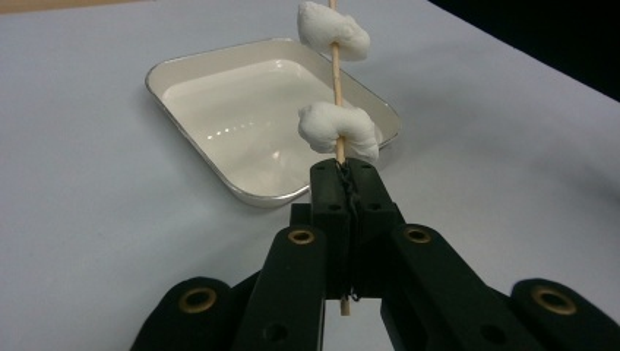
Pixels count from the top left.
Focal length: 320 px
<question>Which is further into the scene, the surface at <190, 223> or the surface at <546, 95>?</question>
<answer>the surface at <546, 95></answer>
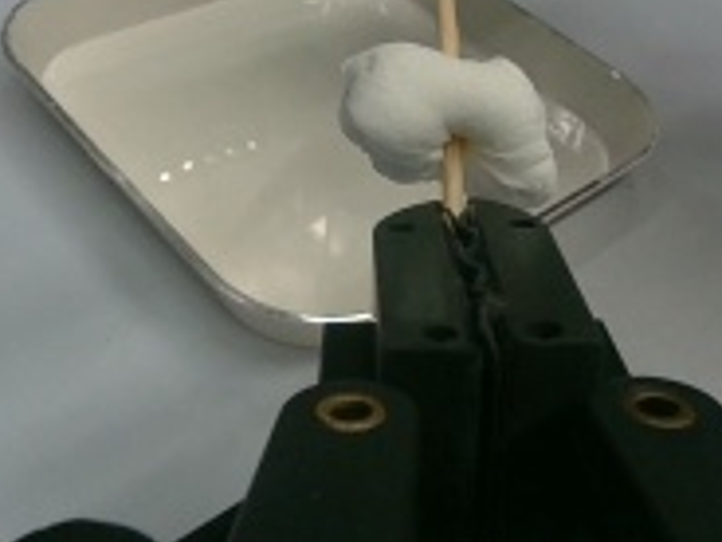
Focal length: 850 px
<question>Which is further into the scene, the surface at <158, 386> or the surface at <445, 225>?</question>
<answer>the surface at <158, 386></answer>
